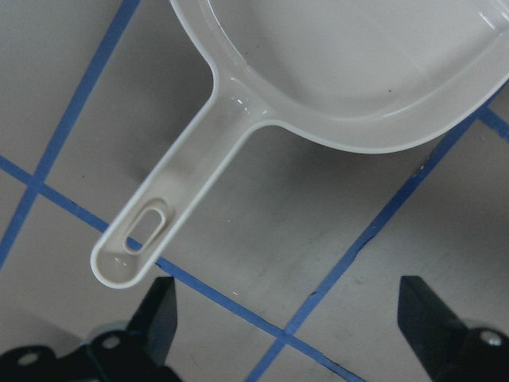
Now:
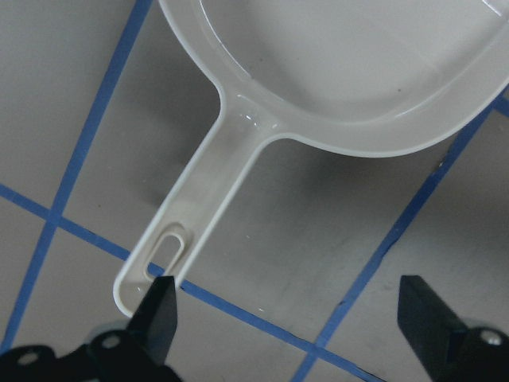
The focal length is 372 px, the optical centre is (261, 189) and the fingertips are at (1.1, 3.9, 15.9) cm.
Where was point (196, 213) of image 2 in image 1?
[180, 191]
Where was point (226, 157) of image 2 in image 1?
[214, 139]
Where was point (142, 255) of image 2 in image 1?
[122, 227]
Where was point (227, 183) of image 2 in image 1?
[212, 164]
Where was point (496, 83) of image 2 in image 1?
[483, 92]
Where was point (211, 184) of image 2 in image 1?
[196, 163]
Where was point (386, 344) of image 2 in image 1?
[352, 336]
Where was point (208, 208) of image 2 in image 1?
[192, 186]
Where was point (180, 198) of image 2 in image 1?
[164, 174]
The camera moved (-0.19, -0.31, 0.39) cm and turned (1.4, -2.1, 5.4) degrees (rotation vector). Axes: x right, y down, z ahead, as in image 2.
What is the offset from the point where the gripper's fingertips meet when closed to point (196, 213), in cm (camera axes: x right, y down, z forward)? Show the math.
In image 1: (180, 191)
Lens distortion: small
Corrected for the turn = (180, 191) rotated by (-1.4, 2.1, -5.4) degrees = (195, 207)
Disparity in y = 207 - 213 = -6 px, too small to triangulate
Depth ≈ 20.6 cm
Right of the camera = (x - centre x) × depth / focal length = (196 - 261) × 20.6 / 372 = -3.6 cm
Down from the camera = (y - centre y) × depth / focal length = (213 - 189) × 20.6 / 372 = 1.3 cm
Offset = (right, down, depth) - fingertips = (-3.6, 1.3, 20.6) - (1.1, 3.9, 15.9) = (-4.7, -2.6, 4.7) cm
Between the fingers? no
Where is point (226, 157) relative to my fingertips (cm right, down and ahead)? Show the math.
In image 1: (214, 139)
Lens distortion: small
Corrected for the turn = (214, 139) rotated by (-1.4, 2.1, -5.4) degrees = (224, 152)
Disparity in y = 152 - 157 = -5 px, too small to triangulate
Depth ≈ 21.7 cm
Right of the camera = (x - centre x) × depth / focal length = (226 - 261) × 21.7 / 372 = -2.0 cm
Down from the camera = (y - centre y) × depth / focal length = (157 - 189) × 21.7 / 372 = -1.9 cm
Offset = (right, down, depth) - fingertips = (-2.0, -1.9, 21.7) - (1.1, 3.9, 15.9) = (-3.1, -5.8, 5.8) cm
Between the fingers? no
